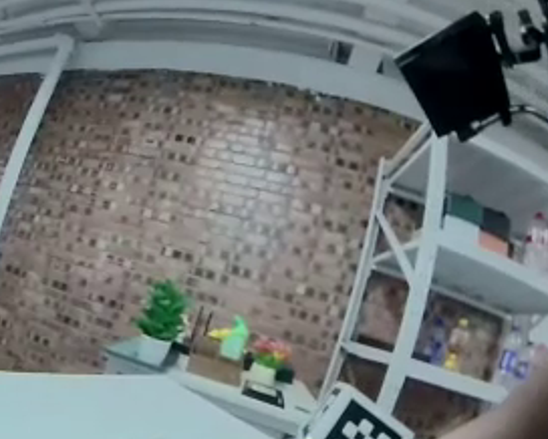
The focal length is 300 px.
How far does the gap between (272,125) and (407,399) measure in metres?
1.616

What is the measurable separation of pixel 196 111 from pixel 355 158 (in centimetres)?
93.2

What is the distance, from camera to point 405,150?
4.806 feet

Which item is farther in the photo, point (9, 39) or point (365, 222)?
point (9, 39)

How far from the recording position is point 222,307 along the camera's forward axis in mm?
1495

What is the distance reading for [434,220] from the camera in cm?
103.3

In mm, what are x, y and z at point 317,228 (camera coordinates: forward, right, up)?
(1671, 224, -45)

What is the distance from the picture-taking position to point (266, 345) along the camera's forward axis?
112.5 centimetres

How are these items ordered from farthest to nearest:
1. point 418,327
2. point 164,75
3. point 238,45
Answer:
point 238,45 → point 164,75 → point 418,327

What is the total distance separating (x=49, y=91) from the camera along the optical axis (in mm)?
1636

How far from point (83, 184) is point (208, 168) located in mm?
760

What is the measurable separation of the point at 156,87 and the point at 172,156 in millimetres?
521

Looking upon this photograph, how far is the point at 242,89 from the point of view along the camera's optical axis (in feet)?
6.148

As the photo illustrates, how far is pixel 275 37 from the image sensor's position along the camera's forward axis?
6.933 ft

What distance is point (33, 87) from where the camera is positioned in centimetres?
180.3

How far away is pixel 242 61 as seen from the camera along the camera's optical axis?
6.313ft

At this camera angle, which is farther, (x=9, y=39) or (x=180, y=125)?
(x=9, y=39)

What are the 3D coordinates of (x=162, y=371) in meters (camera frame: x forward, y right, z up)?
(0.832, -0.332, -0.479)

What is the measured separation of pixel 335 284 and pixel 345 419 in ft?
4.684

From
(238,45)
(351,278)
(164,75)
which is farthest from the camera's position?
(238,45)

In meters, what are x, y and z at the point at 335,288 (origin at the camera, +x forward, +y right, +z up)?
(1.590, 0.320, -0.341)

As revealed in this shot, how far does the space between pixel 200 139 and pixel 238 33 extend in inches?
37.22

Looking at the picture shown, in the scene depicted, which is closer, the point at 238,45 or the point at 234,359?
the point at 234,359
